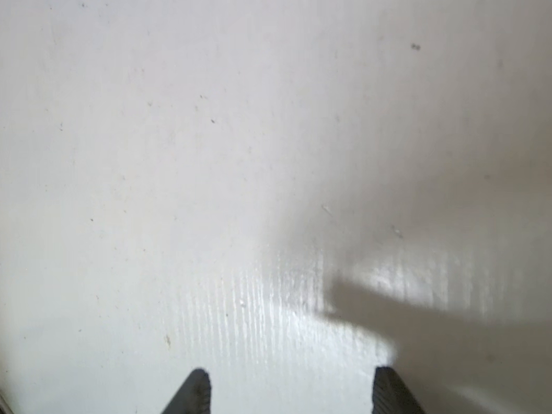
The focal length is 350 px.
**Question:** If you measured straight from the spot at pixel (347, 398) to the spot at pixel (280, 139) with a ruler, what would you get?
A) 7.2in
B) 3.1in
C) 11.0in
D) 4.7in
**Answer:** B)

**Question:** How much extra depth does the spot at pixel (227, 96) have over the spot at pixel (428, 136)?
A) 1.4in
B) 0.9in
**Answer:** A)

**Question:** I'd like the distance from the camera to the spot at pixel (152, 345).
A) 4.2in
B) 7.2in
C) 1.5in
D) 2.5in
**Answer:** B)

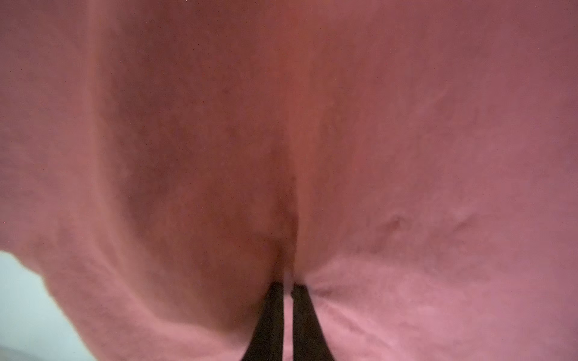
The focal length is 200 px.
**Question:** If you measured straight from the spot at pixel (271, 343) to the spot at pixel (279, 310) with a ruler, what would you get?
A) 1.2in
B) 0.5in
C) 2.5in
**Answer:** B)

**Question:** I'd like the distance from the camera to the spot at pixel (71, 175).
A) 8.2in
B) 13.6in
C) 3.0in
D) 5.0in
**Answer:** C)

